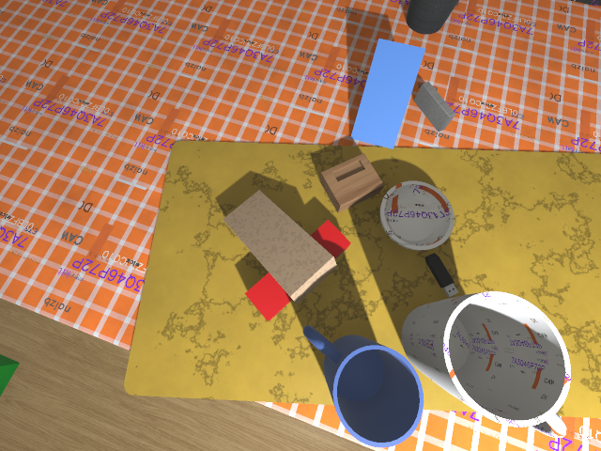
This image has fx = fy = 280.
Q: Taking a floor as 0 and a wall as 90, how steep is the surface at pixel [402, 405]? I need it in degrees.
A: roughly 90 degrees
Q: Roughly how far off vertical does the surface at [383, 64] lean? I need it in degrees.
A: roughly 59 degrees
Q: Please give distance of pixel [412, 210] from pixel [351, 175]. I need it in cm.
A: roughly 8.8 cm
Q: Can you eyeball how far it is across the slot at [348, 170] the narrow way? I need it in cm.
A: roughly 1.5 cm
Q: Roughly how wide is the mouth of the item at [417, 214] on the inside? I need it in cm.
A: roughly 7.6 cm
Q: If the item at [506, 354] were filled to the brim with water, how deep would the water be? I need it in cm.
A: roughly 10.7 cm
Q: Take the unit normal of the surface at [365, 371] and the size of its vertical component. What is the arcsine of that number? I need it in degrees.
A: roughly 90 degrees
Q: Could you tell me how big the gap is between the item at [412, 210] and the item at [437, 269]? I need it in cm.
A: roughly 1.0 cm
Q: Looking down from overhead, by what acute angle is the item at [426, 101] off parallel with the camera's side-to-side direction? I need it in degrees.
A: roughly 62 degrees
